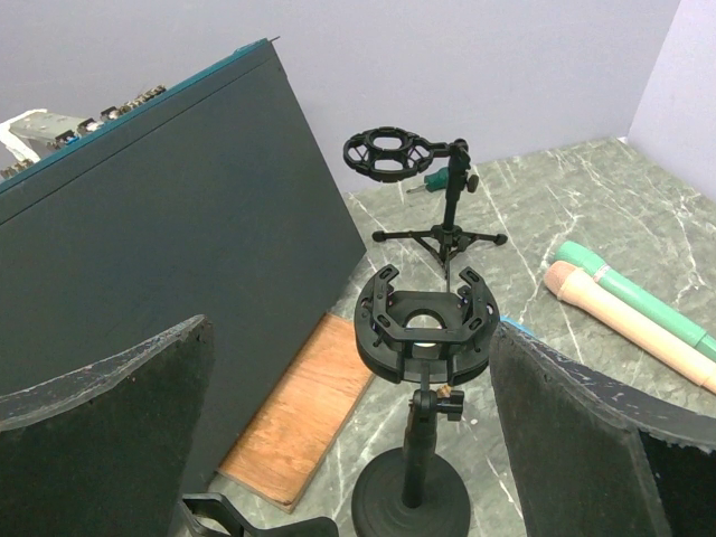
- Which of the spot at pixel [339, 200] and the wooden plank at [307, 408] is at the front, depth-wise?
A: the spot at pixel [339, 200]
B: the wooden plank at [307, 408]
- B
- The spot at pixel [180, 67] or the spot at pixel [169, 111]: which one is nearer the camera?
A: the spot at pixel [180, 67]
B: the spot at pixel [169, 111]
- B
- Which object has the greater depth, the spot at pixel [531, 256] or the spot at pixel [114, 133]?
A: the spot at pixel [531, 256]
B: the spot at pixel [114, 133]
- A
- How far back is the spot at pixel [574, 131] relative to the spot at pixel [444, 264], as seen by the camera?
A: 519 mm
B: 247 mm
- B
